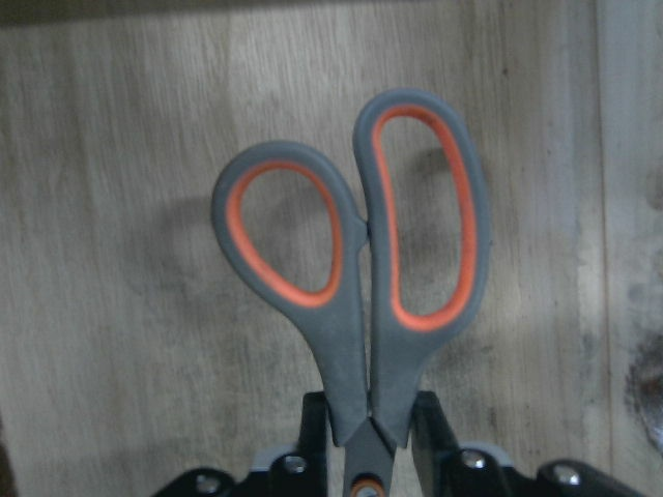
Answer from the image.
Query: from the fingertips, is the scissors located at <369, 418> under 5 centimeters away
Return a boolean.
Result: true
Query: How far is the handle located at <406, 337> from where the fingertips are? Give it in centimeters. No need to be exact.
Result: 4 centimeters
